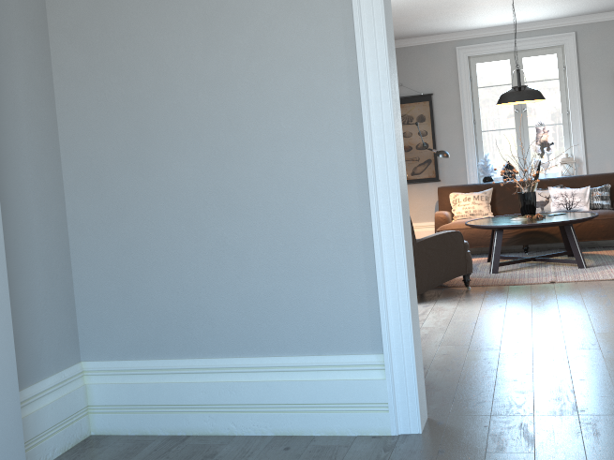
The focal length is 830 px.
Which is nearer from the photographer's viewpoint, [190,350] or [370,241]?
[370,241]

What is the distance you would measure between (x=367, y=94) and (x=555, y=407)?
1.70 metres

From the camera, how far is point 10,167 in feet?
12.0

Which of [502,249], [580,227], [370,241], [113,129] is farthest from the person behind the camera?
[502,249]

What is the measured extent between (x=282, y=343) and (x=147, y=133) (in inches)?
46.4

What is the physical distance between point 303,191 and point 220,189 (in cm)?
40

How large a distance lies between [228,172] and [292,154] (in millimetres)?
321

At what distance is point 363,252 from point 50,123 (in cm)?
164

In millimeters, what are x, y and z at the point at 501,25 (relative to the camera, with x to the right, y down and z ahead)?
(2404, -2534, 10258)

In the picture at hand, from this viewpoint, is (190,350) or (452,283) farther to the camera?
(452,283)

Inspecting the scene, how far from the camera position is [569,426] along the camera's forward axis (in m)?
3.65

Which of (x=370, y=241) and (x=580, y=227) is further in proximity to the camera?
(x=580, y=227)

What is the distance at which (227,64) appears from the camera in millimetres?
3799

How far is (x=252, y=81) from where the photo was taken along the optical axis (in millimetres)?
3775

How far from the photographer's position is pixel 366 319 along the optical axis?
375cm

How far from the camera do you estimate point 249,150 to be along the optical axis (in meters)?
3.81

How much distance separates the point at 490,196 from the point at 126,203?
21.9ft

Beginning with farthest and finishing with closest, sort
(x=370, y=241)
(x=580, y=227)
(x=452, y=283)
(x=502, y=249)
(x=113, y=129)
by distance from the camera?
(x=502, y=249), (x=580, y=227), (x=452, y=283), (x=113, y=129), (x=370, y=241)

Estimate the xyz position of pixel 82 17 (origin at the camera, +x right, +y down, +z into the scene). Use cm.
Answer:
(-109, -103, 396)

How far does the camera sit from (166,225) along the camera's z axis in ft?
13.0

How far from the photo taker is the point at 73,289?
411cm

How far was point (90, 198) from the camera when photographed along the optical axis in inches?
159

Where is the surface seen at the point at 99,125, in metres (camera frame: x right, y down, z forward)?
(-1.01, -0.51, 3.99)
